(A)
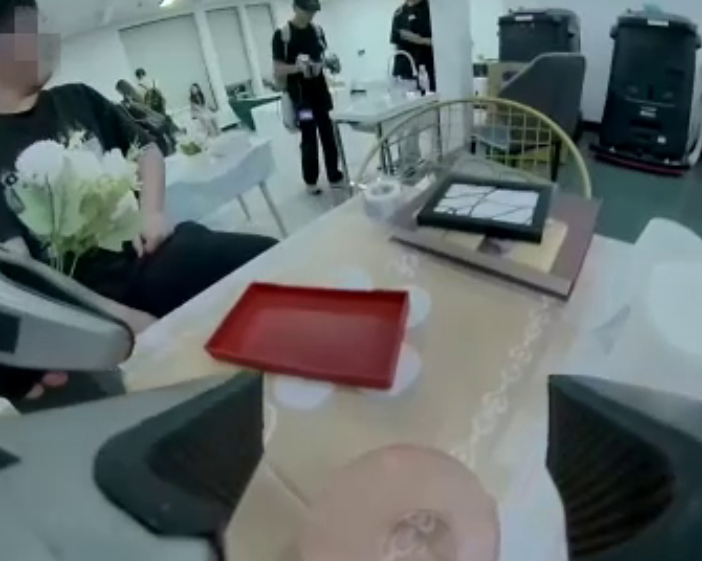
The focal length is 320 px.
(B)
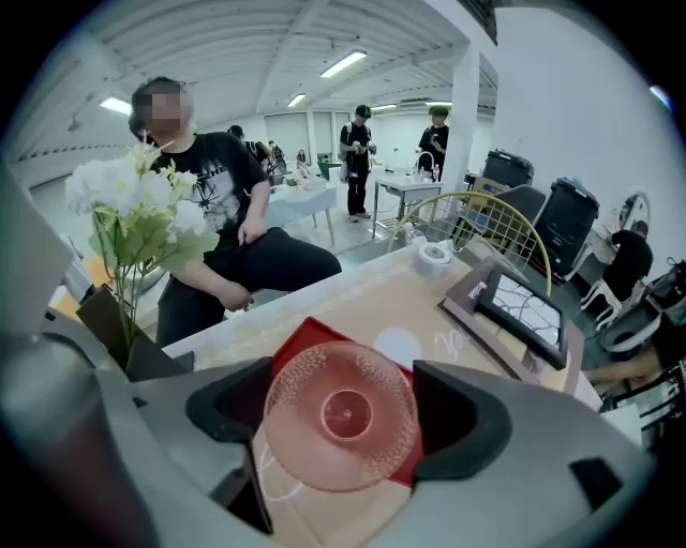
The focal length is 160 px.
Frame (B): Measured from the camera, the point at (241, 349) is 18.8 centimeters away.
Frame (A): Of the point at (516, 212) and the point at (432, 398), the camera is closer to the point at (432, 398).
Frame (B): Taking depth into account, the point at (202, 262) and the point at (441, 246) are 65.1 centimeters apart.
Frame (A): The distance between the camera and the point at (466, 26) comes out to 172.3 centimeters.
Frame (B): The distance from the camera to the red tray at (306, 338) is 19.4 centimeters.
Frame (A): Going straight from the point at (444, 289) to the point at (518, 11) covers 239.1 centimeters.
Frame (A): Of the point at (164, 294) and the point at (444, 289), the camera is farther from the point at (164, 294).
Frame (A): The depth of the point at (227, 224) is 245.4 centimeters.
